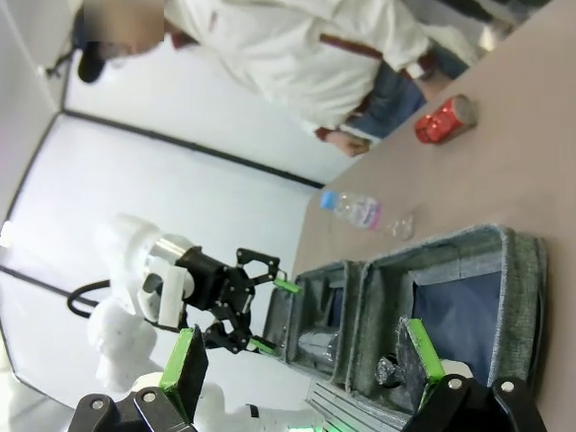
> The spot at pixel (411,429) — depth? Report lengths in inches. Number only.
2.9
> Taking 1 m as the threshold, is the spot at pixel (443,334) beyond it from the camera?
no
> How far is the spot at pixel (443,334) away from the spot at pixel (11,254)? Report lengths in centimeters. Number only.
175.5
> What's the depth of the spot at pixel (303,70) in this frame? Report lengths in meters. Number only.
0.775
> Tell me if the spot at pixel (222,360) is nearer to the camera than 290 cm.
yes
